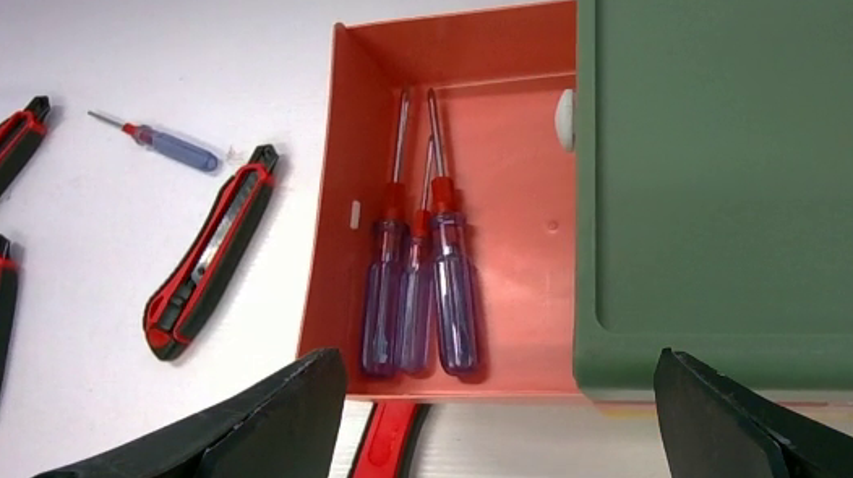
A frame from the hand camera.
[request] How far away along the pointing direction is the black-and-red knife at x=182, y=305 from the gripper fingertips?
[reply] 175 millimeters in the pointing direction.
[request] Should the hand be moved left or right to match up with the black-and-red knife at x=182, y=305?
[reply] Going by the photo, left.
